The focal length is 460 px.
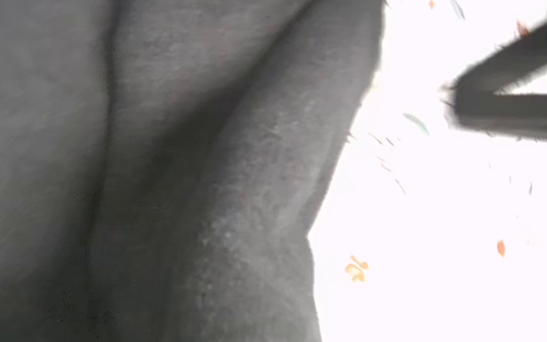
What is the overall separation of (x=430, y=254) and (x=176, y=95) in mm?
150

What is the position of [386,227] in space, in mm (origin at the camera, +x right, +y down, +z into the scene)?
(52, 26, 226)

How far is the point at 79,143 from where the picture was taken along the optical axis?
14.1 cm

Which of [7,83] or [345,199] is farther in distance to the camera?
[345,199]

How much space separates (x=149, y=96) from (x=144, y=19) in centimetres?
2.9

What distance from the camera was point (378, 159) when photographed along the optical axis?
0.785 feet

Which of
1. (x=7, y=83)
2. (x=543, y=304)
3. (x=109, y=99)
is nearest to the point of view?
(x=7, y=83)

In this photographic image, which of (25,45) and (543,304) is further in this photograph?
(543,304)

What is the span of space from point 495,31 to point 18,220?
0.327 m

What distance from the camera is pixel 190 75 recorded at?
0.151 m

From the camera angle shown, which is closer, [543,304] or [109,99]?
[109,99]

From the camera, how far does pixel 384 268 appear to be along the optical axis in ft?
0.710

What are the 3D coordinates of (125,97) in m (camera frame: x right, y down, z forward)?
(-0.050, -0.022, 0.149)

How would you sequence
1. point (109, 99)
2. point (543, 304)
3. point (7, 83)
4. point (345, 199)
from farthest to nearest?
1. point (543, 304)
2. point (345, 199)
3. point (109, 99)
4. point (7, 83)

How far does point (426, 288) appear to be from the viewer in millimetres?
225

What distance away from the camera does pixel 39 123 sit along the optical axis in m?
0.134

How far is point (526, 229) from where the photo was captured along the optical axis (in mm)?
280

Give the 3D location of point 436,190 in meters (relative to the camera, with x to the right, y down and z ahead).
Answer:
(0.082, 0.011, 0.253)

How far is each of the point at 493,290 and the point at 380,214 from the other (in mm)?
75

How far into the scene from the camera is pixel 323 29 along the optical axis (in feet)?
0.519

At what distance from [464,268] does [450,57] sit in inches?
4.96

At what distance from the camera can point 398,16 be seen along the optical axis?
0.291 metres

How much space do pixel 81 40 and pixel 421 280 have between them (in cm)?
17.7
